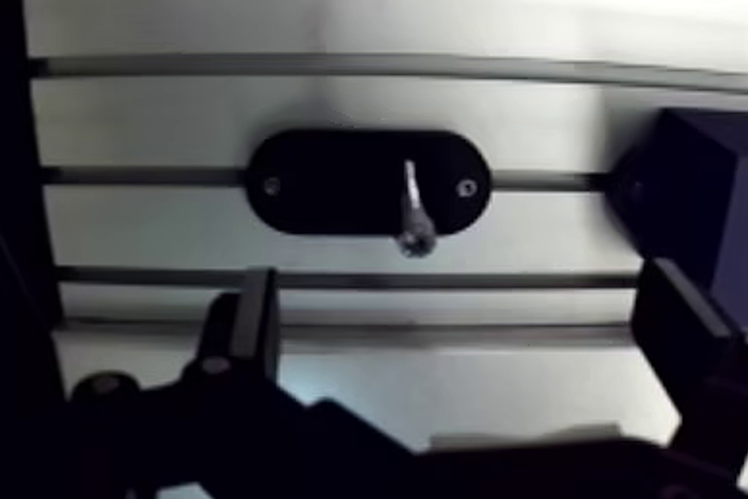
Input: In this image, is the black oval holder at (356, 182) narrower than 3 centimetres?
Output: No
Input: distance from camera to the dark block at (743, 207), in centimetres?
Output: 25.0 centimetres
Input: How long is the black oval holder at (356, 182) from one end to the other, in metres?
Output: 0.105 metres
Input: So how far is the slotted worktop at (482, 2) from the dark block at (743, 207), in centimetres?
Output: 13.3 centimetres
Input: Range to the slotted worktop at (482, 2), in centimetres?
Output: 29.3 centimetres
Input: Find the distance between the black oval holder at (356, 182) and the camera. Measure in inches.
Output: 12.0 inches
